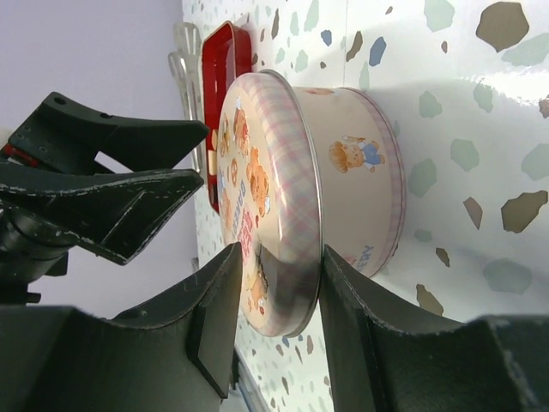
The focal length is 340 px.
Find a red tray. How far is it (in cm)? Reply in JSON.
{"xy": [218, 76], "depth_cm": 48.9}
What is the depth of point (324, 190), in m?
0.144
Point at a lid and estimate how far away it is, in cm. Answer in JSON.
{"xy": [268, 176], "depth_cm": 12.8}
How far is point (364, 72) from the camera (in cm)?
19.9
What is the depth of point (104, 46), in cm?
68.8
